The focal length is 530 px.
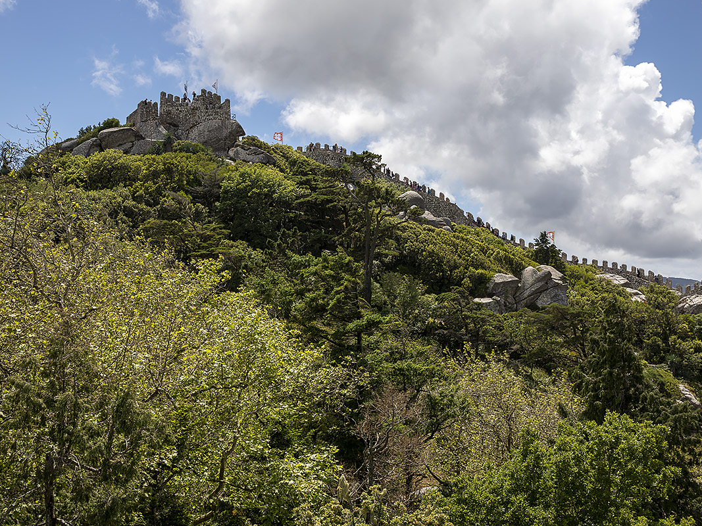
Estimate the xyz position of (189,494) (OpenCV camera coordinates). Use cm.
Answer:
(-383, 550, 1271)

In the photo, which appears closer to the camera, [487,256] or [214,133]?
[487,256]

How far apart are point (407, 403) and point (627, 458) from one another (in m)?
7.18

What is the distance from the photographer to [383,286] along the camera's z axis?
114ft

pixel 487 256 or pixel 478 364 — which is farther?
pixel 487 256

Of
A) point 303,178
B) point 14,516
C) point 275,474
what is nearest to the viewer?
point 14,516

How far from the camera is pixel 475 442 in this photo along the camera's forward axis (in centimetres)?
1883

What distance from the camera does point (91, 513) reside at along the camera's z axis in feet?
28.4

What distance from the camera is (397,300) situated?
105ft

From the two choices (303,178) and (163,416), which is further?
(303,178)

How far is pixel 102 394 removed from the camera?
9895 mm

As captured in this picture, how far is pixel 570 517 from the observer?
1275 centimetres

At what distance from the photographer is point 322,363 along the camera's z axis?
18665 millimetres

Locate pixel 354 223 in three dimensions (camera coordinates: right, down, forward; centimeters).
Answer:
(31, -283, 3780)

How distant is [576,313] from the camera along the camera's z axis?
31.1 meters

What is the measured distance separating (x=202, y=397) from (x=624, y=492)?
10.9m

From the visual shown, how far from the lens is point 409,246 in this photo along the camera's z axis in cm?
4168

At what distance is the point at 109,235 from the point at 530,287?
104 feet

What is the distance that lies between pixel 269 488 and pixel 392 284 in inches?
877

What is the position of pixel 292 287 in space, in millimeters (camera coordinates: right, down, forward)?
(-2449, 1032, 22255)

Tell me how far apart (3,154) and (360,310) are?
12390 mm

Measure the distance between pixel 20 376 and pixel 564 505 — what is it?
1220cm

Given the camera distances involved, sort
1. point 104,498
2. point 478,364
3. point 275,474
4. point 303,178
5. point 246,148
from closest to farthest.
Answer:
1. point 104,498
2. point 275,474
3. point 478,364
4. point 303,178
5. point 246,148
